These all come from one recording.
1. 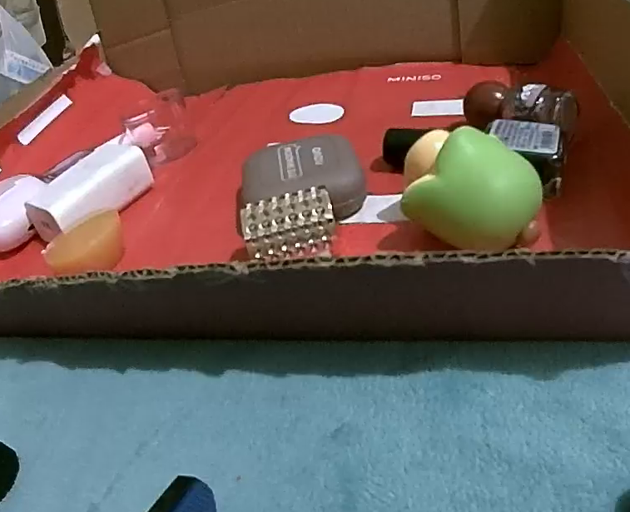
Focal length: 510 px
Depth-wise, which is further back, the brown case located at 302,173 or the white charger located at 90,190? white charger
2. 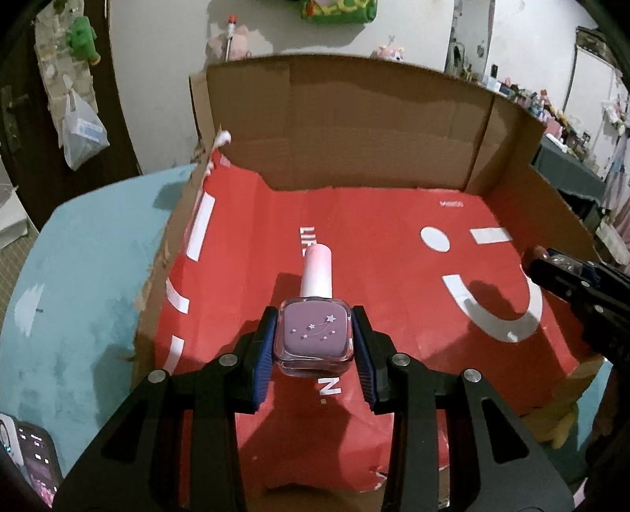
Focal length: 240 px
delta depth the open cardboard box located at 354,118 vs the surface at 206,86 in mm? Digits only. 42
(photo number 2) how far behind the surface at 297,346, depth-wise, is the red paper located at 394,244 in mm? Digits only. 102
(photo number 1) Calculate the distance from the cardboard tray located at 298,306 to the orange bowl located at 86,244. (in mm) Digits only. 111
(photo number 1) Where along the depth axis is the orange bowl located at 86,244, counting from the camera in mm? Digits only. 195
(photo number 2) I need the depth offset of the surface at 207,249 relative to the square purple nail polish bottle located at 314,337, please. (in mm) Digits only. 52
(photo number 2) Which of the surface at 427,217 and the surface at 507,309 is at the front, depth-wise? surface at 507,309
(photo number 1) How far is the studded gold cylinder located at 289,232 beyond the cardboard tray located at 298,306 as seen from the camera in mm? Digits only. 33
